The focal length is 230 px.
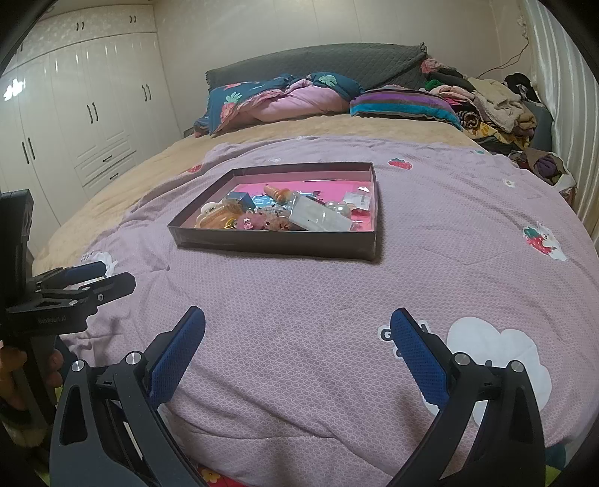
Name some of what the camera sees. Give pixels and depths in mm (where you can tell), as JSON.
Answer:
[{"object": "clear plastic case", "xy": [322, 217]}, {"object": "folded duvet", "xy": [285, 97], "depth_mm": 1195}, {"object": "shallow dark box", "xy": [277, 244], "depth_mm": 274}]

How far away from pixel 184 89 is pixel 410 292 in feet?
10.187

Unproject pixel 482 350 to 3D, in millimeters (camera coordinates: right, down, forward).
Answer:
(162, 92, 137)

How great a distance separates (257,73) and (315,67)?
0.568 meters

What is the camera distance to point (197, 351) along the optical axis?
188 mm

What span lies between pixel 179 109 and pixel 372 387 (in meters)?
3.238

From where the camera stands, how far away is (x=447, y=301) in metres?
0.188

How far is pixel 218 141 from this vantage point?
1.098 m

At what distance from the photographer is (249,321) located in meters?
0.212

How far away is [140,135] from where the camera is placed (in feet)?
6.279

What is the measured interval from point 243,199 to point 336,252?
0.504 feet

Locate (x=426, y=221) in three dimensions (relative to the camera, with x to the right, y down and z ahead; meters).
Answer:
(0.184, -0.035, 0.288)

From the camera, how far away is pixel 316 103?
1.185 m

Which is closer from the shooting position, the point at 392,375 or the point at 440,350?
the point at 440,350

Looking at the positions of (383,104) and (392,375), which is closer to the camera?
(392,375)

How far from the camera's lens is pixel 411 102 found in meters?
0.929

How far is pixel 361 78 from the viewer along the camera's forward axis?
155.5 centimetres

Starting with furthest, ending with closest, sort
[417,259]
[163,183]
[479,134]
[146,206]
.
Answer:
[479,134]
[163,183]
[146,206]
[417,259]
